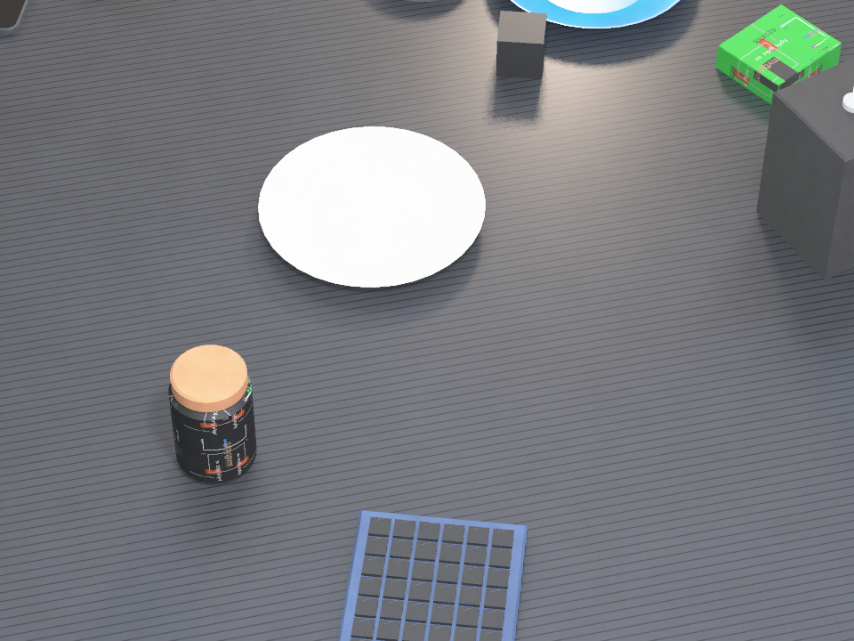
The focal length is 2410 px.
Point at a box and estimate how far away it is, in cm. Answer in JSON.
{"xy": [777, 52], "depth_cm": 220.6}
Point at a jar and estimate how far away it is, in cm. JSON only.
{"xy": [212, 414], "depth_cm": 184.0}
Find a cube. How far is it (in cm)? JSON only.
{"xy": [520, 44], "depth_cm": 219.5}
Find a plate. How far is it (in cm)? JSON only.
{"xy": [372, 206], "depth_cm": 210.6}
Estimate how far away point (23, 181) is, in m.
2.13
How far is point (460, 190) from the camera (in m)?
2.11
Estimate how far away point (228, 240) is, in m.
2.08
